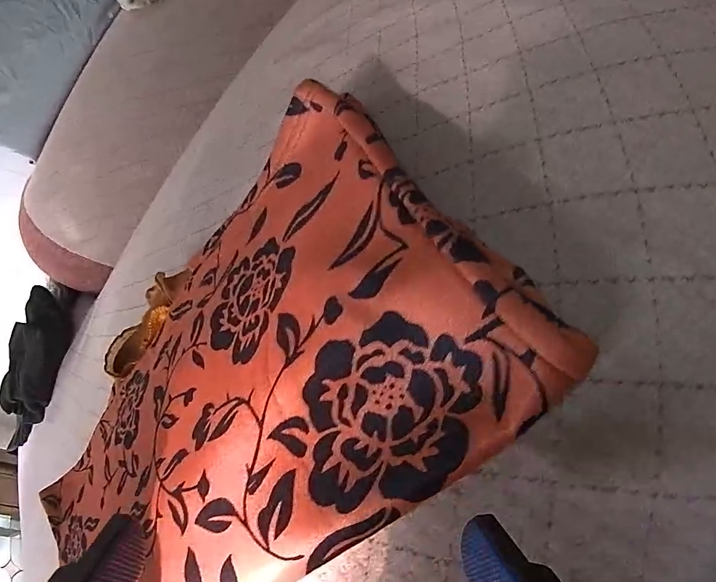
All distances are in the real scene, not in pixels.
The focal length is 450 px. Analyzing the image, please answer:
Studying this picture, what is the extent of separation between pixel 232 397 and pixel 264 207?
12.0 centimetres

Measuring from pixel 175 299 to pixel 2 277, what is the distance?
0.903 metres

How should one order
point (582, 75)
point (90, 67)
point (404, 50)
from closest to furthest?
point (582, 75) < point (404, 50) < point (90, 67)

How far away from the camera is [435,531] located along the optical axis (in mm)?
133

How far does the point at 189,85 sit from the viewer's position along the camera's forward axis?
56.2 cm

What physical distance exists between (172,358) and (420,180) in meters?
0.187

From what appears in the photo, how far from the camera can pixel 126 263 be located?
1.841 ft

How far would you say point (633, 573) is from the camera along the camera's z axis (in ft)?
0.284

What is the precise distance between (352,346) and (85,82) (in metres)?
0.680

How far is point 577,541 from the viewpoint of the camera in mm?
102

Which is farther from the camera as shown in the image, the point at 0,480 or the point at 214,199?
the point at 0,480

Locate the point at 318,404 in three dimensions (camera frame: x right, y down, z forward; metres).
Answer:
(-0.014, 0.040, 0.154)

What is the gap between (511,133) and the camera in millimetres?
174

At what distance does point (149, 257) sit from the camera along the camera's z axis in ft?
1.527

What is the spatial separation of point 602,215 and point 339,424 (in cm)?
11.6

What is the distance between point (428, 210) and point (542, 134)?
0.064 m

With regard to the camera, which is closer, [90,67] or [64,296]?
[90,67]

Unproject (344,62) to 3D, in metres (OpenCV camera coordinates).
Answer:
(-0.004, -0.173, 0.305)

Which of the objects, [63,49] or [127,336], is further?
[63,49]

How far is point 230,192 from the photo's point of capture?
35.8 cm

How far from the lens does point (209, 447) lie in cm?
19.1

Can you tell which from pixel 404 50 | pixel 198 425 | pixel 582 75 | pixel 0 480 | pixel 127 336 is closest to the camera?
pixel 582 75

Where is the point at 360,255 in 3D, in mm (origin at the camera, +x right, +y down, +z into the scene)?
(1, -13, 165)
